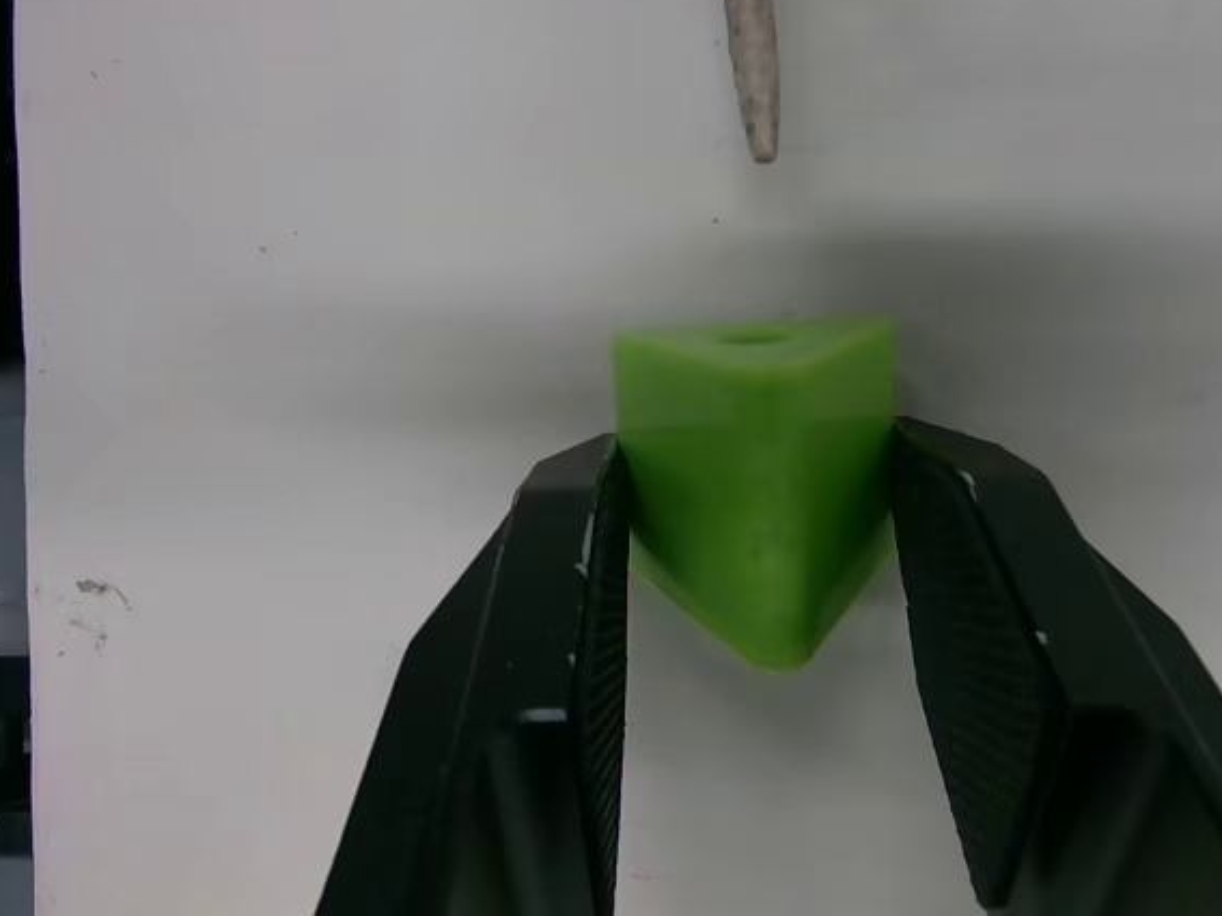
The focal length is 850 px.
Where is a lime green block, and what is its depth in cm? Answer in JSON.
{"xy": [753, 466], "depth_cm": 7.7}
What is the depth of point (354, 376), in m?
0.110
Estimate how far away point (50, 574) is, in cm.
11.7
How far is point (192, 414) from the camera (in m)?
0.114
